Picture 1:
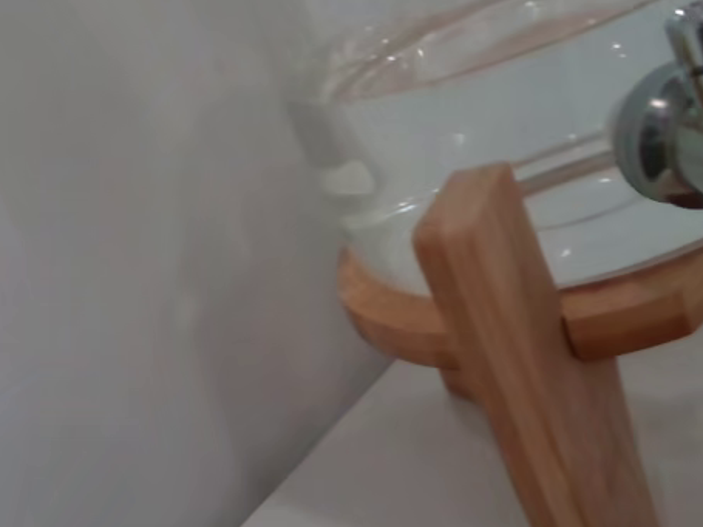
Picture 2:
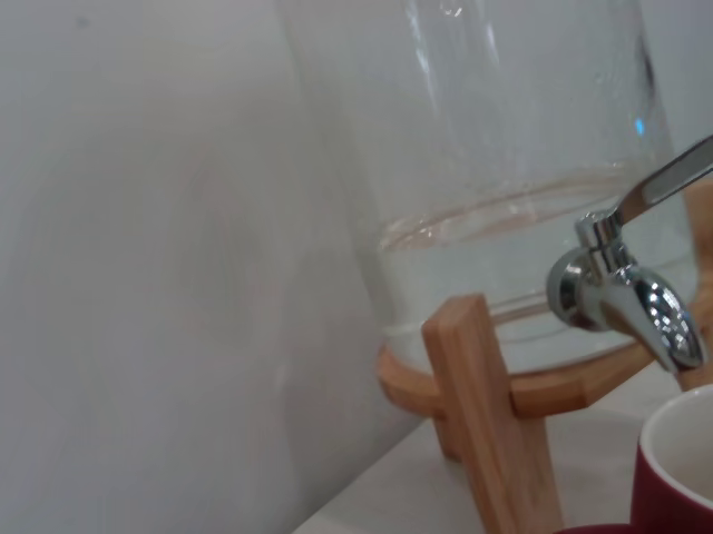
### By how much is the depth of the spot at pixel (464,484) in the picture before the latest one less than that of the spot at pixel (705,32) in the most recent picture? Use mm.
414

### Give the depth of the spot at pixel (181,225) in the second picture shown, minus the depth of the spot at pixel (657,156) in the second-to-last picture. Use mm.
167

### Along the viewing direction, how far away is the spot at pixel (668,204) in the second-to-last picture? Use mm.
224

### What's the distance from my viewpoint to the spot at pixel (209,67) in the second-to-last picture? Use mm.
377

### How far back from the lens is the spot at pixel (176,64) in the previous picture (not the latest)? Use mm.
365

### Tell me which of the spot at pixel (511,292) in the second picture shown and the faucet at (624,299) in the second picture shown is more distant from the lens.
spot at pixel (511,292) in the second picture shown

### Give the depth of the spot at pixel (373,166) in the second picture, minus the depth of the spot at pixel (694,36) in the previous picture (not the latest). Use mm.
144

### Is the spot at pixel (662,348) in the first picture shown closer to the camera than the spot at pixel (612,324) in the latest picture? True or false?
False

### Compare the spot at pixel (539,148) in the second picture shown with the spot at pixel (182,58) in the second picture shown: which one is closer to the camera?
spot at pixel (539,148) in the second picture shown

